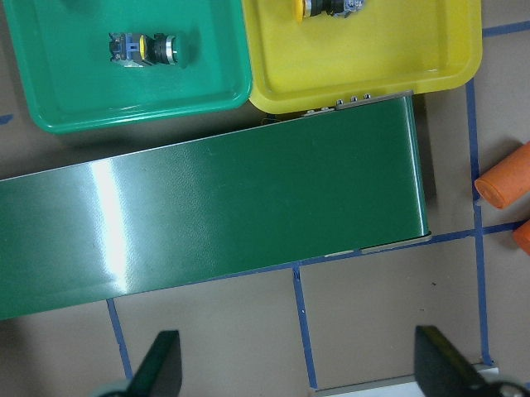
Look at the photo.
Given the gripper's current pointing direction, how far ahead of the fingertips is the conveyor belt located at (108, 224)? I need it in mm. 250
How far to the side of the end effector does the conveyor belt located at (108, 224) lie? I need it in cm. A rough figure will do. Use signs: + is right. -18
